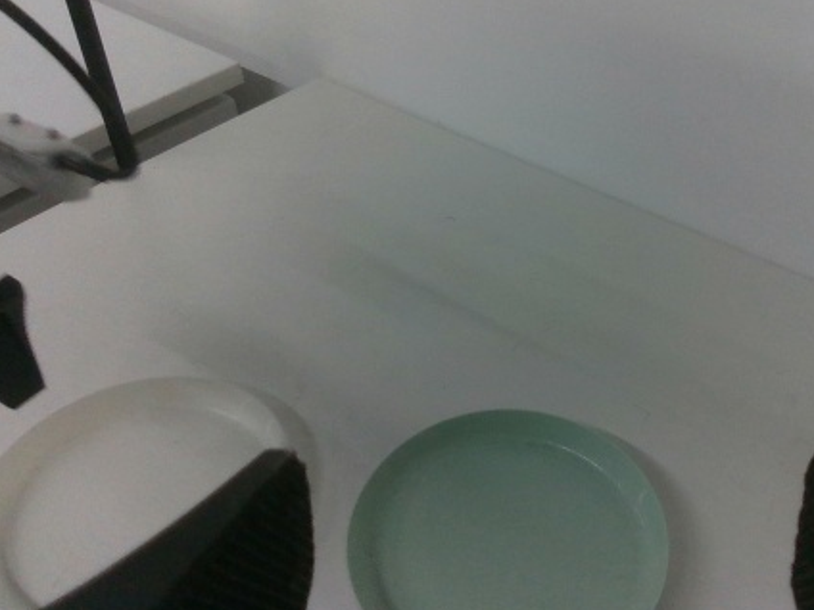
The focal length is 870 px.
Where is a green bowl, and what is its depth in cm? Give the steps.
Pixel: (505, 515)
Edges: (354, 516), (663, 516)
Span in pixels = 663 - 354 = 309 px
Physical span ≈ 18.5 cm
Distance from the camera = focal length * physical span / span in pixels = 870 * 18.5 / 309 = 52.1 cm
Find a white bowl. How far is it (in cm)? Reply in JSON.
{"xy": [133, 490], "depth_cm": 54.6}
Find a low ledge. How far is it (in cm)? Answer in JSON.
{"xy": [191, 93], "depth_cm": 97.9}
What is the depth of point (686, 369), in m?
0.639
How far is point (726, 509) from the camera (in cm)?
55.0
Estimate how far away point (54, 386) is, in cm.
61.4
